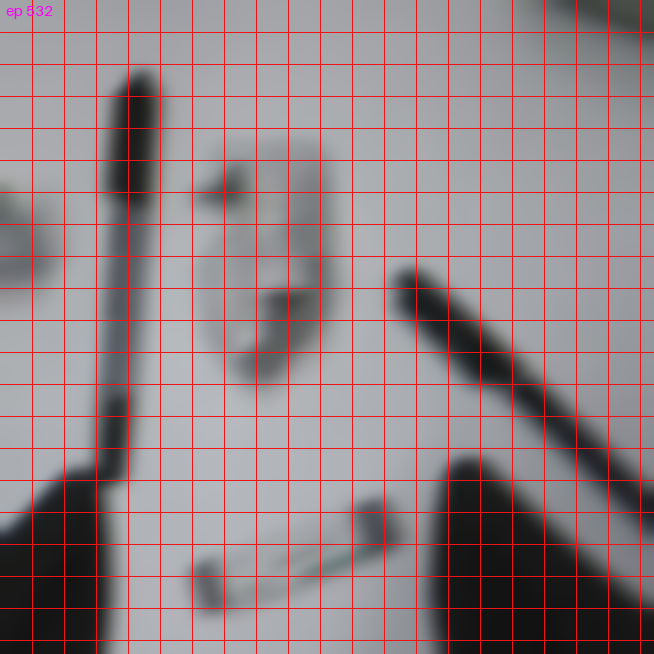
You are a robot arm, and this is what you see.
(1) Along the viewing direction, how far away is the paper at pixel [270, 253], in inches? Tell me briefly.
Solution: Estimated at 10.2 in.
